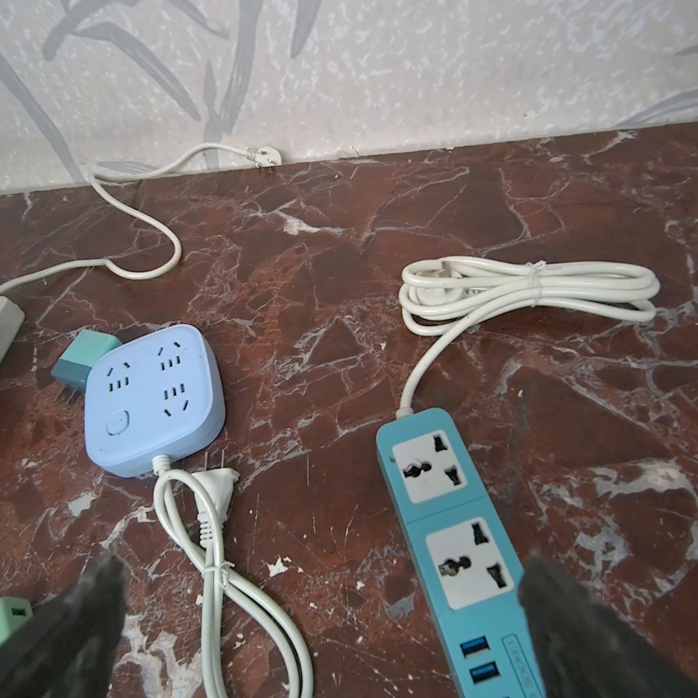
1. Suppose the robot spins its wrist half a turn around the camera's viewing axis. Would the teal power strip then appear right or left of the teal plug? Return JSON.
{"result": "left"}
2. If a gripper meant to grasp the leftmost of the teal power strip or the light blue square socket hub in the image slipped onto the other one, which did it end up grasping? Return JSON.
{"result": "the teal power strip"}
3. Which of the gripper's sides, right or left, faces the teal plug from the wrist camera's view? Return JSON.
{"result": "left"}
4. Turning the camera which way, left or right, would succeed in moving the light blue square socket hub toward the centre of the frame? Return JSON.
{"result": "left"}
